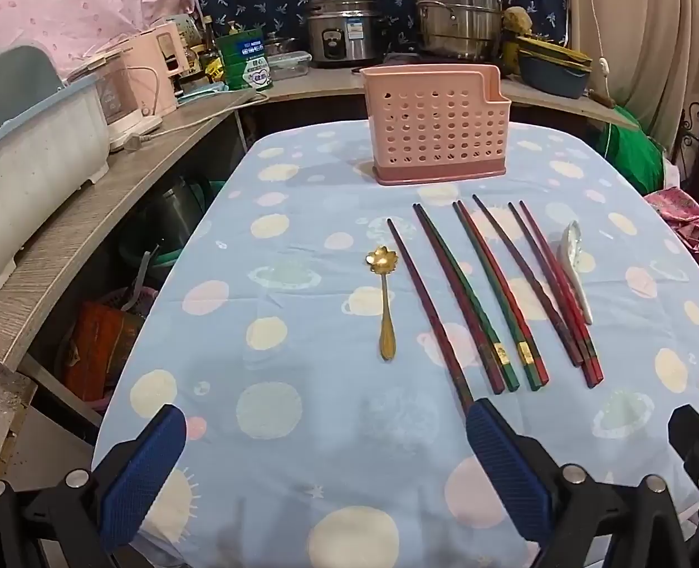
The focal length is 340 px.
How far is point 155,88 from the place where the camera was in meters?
0.637

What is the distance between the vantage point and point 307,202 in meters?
0.414

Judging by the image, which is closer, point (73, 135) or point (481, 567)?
point (481, 567)

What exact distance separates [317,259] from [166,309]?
160 millimetres

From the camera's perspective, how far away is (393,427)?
208 millimetres

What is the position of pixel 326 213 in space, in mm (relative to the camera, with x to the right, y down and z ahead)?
(-26, -83, 393)

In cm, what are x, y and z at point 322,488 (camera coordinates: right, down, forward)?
(-1.4, 12.4, 18.2)

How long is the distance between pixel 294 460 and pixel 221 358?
0.351 feet

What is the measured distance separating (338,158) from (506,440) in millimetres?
485

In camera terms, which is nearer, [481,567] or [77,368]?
[481,567]

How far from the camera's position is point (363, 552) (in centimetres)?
15.1

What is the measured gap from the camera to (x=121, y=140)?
52.8 centimetres

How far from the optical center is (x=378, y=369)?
24.1 centimetres

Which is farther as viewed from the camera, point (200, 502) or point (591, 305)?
point (591, 305)

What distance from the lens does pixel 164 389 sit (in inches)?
9.37

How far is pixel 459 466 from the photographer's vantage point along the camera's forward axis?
0.184 metres

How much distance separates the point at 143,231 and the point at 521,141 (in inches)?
30.90

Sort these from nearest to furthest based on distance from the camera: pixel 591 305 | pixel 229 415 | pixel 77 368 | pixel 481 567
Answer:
pixel 481 567, pixel 229 415, pixel 591 305, pixel 77 368

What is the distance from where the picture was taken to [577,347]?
23.1 centimetres

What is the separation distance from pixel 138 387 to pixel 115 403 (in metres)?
0.029

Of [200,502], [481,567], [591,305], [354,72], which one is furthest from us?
[354,72]

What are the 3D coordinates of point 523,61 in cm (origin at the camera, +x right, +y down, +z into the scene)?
(51.3, -64.6, 74.2)

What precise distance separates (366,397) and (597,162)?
60.1 centimetres
